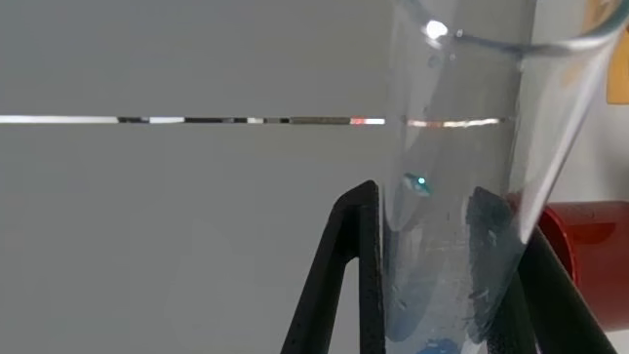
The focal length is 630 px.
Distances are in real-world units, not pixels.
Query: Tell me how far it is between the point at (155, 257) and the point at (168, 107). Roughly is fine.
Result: Roughly 102 mm in a straight line.
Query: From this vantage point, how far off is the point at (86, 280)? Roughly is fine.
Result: Somewhere near 432 mm.
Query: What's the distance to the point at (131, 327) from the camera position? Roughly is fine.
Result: The depth is 442 mm.
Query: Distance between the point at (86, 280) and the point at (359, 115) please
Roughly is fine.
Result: That's roughly 221 mm.
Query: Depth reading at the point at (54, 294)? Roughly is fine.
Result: Roughly 427 mm from the viewpoint.
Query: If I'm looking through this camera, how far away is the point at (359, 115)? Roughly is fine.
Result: 466 mm or so.
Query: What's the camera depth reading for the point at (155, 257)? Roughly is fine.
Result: About 441 mm.
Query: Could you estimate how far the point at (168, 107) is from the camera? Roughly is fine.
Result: Looks like 432 mm.
